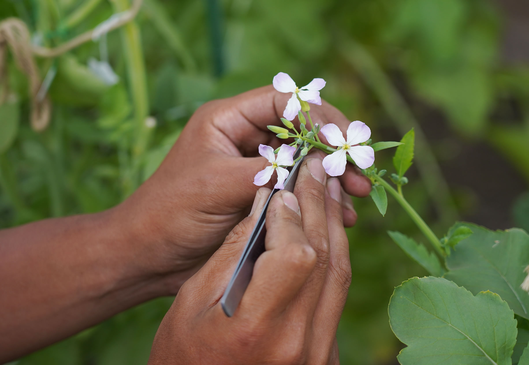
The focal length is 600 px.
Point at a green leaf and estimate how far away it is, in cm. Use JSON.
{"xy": [418, 253], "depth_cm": 36.8}
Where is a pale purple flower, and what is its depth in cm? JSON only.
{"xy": [347, 147], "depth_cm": 34.9}
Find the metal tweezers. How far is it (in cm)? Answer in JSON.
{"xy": [254, 248], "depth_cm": 33.1}
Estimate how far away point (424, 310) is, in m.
0.33
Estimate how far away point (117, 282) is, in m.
0.46
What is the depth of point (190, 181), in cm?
41.5
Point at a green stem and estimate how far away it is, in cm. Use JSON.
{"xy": [398, 198], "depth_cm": 37.2}
